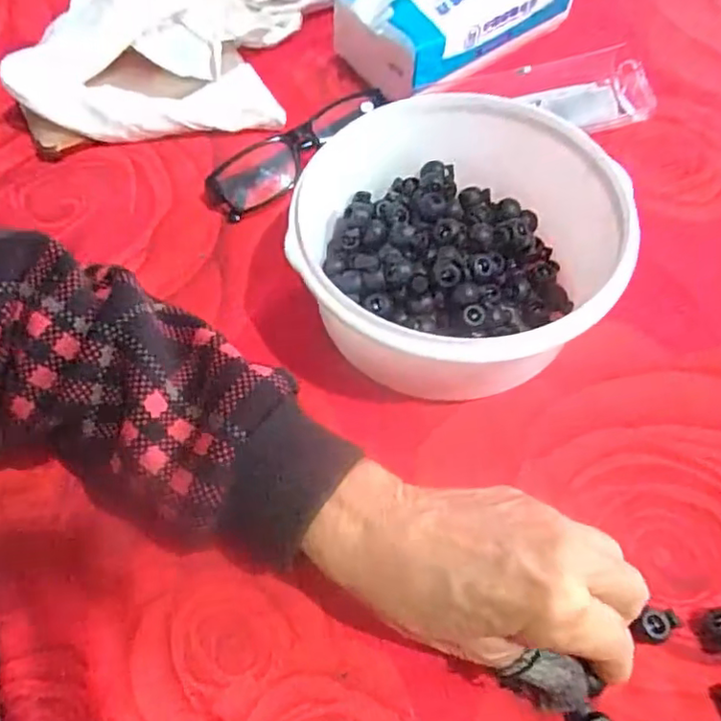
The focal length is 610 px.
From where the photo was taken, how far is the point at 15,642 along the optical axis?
26.6 centimetres

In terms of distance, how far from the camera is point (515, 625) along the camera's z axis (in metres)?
0.211

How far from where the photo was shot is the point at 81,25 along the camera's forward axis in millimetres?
442

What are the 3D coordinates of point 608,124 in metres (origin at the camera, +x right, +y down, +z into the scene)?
(0.167, -0.159, 0.437)

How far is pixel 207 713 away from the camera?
0.256 m

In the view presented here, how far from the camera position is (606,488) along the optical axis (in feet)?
1.029

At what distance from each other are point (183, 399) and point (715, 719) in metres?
0.261

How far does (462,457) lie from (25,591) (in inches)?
8.97

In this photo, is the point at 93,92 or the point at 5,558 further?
the point at 93,92

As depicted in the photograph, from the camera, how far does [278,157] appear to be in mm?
420

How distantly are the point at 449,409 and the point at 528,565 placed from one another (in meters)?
0.128

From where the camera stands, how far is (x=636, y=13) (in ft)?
1.635

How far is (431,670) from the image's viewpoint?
26.8 cm

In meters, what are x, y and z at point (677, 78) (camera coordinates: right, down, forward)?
(0.224, -0.200, 0.465)

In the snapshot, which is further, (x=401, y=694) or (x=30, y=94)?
(x=30, y=94)

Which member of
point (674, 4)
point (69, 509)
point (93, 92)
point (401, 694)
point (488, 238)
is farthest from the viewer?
point (674, 4)

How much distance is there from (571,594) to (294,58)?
1.439 ft

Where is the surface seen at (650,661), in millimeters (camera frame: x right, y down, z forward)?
(129, 134, 274)

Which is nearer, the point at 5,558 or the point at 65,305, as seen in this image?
the point at 65,305

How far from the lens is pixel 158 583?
0.928ft

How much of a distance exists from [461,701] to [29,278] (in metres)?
0.257

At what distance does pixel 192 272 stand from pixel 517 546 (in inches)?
10.46

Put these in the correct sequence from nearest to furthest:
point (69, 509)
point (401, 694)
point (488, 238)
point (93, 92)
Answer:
point (401, 694) < point (69, 509) < point (488, 238) < point (93, 92)
